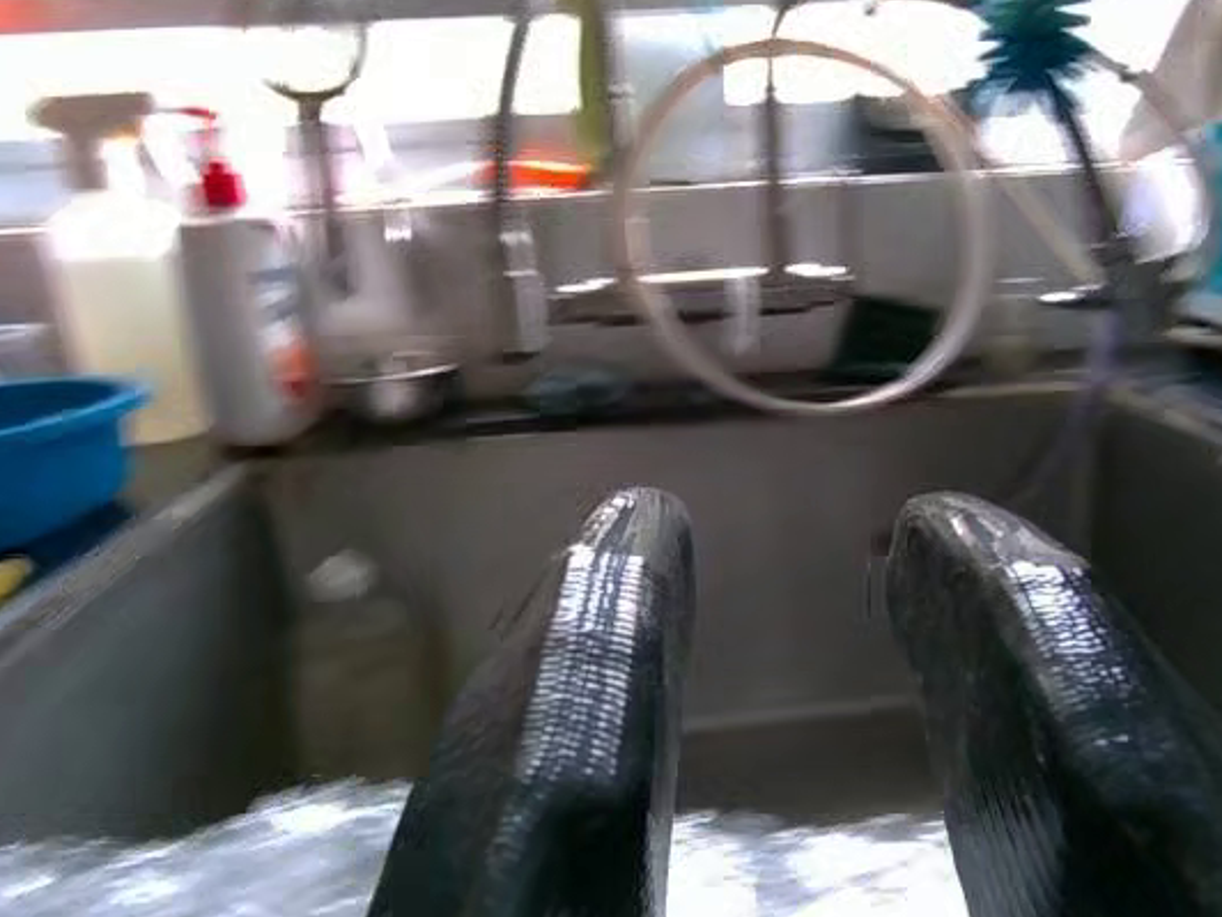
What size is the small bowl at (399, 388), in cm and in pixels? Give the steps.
Real span ~ 7.6 cm
Opposite edges: (331, 388), (453, 388)
Span in pixels = 453 - 331 = 122 px
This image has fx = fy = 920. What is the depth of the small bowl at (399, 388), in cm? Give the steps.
Depth = focal length * real span / span in pixels = 920 * 7.6 / 122 = 57.3 cm
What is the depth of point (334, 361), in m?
0.597
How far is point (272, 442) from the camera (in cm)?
55.3
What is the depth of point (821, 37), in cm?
57.8
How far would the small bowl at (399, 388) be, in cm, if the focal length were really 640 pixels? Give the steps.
Depth = focal length * real span / span in pixels = 640 * 7.6 / 122 = 39.9 cm
